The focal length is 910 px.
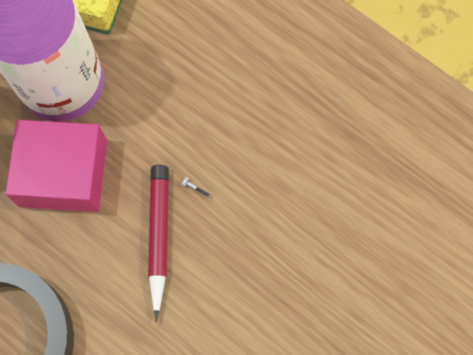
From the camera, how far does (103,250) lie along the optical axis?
2.096 ft

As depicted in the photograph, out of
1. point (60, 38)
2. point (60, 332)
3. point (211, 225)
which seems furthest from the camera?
point (211, 225)

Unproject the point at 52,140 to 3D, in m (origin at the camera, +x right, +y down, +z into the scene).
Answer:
(-0.126, -0.026, 0.624)

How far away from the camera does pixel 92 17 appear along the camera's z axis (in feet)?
2.161

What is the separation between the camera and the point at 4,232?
64.4cm

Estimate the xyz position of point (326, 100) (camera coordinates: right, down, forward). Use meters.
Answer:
(0.066, -0.056, 0.664)

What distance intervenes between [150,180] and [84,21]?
13.1 cm

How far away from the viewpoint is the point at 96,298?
0.630 meters

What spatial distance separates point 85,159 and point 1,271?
94 millimetres

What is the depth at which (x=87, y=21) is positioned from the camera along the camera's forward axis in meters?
0.670

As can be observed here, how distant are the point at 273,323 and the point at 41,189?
0.182 m

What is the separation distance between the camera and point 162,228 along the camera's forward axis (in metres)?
0.629

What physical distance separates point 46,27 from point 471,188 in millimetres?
313

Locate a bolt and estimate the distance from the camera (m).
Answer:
(194, 187), 0.644 m

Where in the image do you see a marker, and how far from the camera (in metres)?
(158,233), 0.628 metres

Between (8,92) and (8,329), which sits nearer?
(8,329)

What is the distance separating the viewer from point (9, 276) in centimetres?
61.1

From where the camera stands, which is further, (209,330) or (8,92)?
(8,92)

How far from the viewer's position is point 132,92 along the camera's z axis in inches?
26.40
